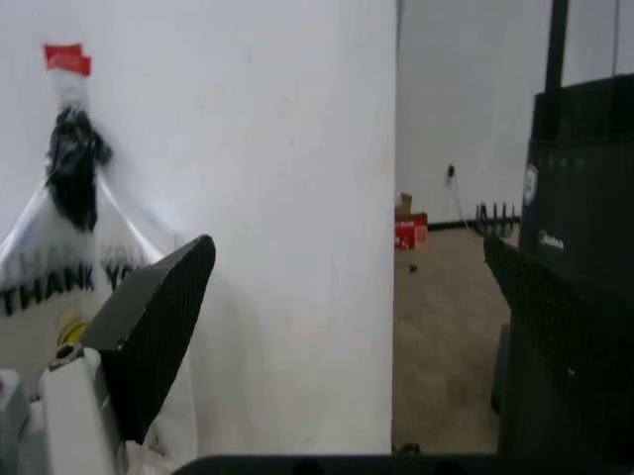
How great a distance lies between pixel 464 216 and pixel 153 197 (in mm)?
2776

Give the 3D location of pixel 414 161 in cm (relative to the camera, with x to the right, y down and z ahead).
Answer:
(83.9, -49.9, 270.4)

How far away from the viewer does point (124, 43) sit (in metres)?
0.47

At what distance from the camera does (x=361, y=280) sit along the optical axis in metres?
0.60

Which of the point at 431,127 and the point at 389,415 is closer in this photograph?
the point at 389,415

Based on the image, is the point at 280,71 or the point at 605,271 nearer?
the point at 605,271

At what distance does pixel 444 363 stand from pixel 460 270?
0.97m

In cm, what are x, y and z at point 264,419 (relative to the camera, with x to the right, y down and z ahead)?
(-9.4, 24.8, 59.8)

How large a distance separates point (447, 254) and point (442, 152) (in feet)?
2.54

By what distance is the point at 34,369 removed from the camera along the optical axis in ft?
1.56

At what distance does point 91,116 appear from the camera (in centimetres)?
47.8

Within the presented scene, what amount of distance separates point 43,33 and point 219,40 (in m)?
0.24

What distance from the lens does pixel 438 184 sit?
275.1cm

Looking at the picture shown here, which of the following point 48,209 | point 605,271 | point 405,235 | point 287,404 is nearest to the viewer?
point 605,271

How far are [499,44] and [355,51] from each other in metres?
2.81

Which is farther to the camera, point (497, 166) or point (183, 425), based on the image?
point (497, 166)

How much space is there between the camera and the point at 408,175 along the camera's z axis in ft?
8.88

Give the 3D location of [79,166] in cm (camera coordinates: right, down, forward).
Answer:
(-33.4, -7.9, 45.4)

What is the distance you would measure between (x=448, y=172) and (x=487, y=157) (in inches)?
14.77

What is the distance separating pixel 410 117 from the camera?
2.66 metres

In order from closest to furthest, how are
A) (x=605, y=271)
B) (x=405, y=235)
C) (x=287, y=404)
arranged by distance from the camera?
(x=605, y=271) → (x=287, y=404) → (x=405, y=235)

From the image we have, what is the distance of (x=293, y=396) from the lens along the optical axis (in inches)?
23.73

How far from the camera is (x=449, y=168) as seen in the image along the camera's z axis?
2748 mm
